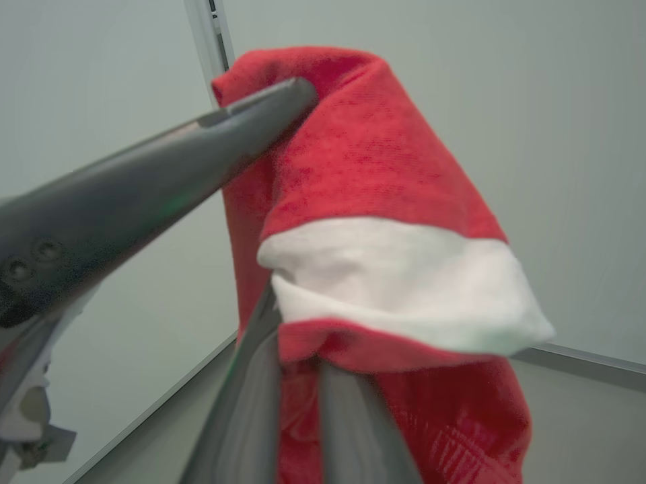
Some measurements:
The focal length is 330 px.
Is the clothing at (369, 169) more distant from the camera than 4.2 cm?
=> yes
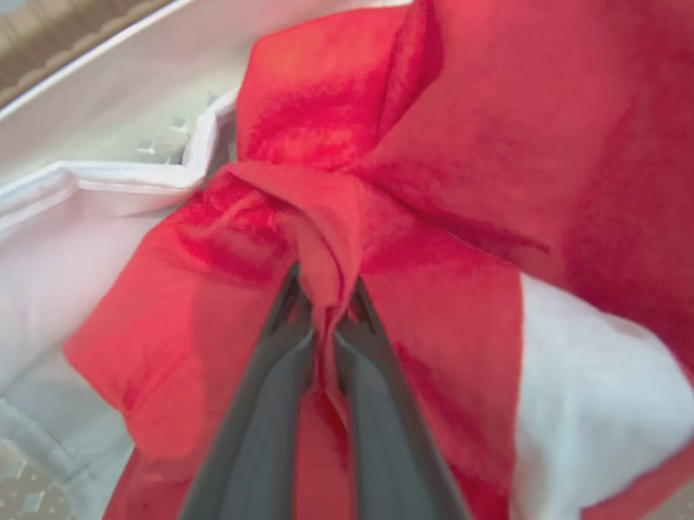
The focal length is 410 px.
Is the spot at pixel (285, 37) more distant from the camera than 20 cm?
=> no
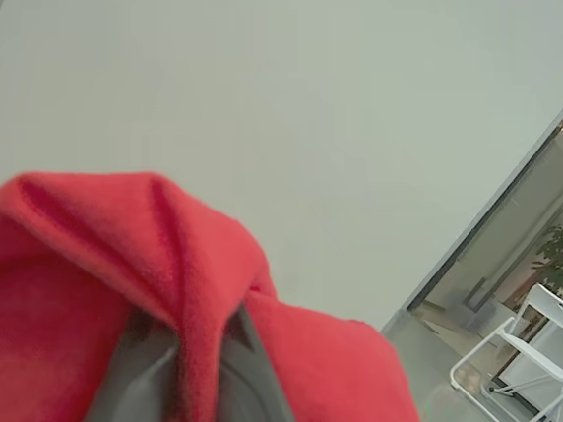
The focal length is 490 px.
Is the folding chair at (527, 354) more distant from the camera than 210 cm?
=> yes
